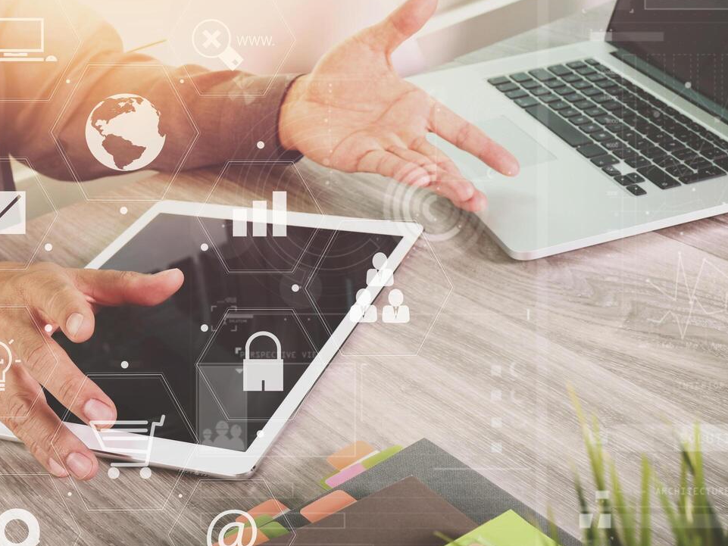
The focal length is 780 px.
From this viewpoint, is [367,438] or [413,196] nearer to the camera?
[367,438]

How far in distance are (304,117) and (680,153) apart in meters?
0.26

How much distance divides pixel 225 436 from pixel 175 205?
17cm

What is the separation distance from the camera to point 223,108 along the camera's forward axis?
0.54 m

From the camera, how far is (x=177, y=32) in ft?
1.71

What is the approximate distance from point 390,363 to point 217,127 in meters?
0.20

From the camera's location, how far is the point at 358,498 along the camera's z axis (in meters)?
0.44

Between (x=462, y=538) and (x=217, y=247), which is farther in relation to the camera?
(x=217, y=247)

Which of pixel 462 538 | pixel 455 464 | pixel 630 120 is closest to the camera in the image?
pixel 462 538

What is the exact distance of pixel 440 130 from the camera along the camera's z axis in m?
0.56

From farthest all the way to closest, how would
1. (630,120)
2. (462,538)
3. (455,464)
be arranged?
(630,120) > (455,464) > (462,538)

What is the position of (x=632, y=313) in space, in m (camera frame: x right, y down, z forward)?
(0.17, 0.03, 0.51)

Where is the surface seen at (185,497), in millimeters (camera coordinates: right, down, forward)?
(-107, 134, 458)

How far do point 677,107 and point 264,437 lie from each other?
14.3 inches

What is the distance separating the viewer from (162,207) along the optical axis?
0.55 meters

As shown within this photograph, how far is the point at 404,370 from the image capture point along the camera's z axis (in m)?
0.51

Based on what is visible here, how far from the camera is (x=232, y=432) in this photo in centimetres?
47

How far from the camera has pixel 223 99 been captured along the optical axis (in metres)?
0.53

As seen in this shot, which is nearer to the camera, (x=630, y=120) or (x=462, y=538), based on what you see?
(x=462, y=538)

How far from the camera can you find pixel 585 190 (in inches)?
21.8

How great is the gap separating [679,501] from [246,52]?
390mm

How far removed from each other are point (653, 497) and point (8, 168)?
467 mm

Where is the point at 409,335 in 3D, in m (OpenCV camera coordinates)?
(0.03, 0.04, 0.54)
